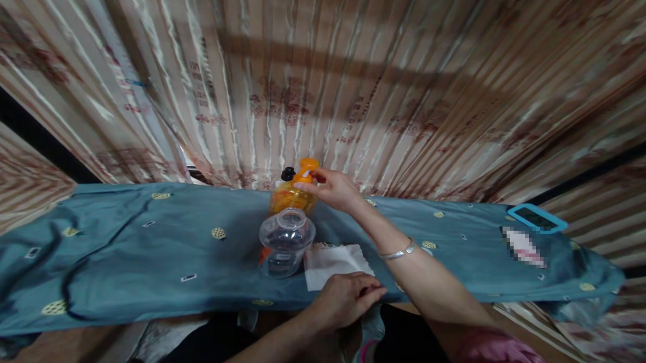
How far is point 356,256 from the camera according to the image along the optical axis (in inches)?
17.43

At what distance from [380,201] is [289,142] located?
20.75 inches

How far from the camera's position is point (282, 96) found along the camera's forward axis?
70.1 cm

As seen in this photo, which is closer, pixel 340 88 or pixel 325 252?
pixel 325 252

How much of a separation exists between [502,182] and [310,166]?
144.5 centimetres

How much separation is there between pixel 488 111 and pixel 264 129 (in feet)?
3.339

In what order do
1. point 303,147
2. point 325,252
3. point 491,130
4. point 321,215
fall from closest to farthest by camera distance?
point 325,252
point 321,215
point 303,147
point 491,130

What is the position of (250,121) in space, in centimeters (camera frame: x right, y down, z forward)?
(-30.4, -33.0, 78.3)

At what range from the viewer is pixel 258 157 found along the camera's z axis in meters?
0.923

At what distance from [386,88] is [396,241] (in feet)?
2.476

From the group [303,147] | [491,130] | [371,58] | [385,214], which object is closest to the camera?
[385,214]

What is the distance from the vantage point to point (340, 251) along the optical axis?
44.2 centimetres

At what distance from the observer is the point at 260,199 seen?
54.8 cm

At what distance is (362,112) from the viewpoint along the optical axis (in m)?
0.774

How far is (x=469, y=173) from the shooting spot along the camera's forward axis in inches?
45.26

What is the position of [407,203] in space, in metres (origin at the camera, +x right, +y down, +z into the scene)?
(0.293, 0.105, 0.655)

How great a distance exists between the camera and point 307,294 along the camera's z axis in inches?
14.09

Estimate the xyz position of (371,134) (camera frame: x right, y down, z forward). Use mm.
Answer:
(225, -291, 895)

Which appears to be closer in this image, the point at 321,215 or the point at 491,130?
the point at 321,215

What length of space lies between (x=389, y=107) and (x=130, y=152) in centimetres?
121.5

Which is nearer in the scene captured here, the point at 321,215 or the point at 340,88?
the point at 321,215

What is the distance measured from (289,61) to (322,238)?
0.733 m

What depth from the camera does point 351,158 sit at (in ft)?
3.114
